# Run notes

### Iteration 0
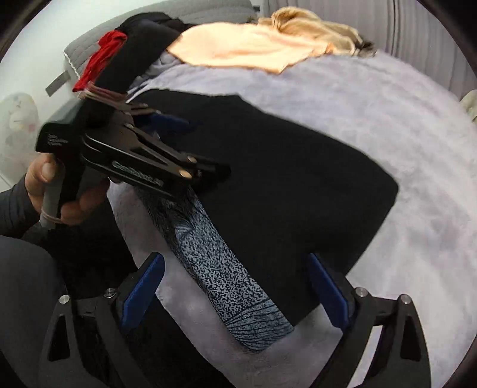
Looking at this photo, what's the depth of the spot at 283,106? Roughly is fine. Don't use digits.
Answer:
two hundred twenty millimetres
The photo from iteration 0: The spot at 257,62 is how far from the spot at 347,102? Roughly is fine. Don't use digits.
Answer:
two hundred seventy-one millimetres
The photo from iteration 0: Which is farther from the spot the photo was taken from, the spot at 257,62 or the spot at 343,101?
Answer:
the spot at 257,62

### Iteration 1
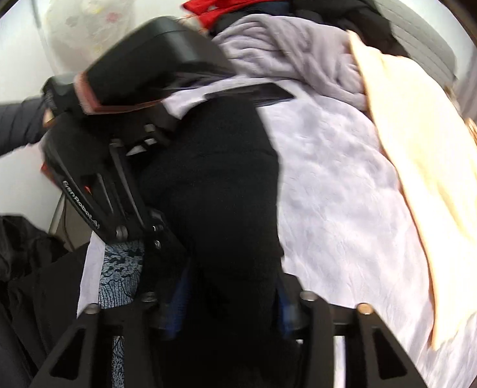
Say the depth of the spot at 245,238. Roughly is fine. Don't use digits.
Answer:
eighty-nine millimetres
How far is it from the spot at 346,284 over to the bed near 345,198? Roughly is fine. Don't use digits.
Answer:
ninety-five millimetres
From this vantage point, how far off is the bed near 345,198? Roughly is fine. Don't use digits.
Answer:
two hundred two millimetres
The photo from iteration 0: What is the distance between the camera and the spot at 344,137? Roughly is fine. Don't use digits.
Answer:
one hundred sixty-nine millimetres
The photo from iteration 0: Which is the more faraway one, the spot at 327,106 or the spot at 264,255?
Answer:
the spot at 327,106
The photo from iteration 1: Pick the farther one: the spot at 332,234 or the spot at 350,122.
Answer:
the spot at 350,122
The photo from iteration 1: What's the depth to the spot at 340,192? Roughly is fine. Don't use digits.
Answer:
two hundred six millimetres
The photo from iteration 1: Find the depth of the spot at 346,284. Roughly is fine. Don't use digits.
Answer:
one hundred fifty-one millimetres
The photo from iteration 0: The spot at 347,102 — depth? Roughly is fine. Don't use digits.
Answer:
two hundred fourteen millimetres
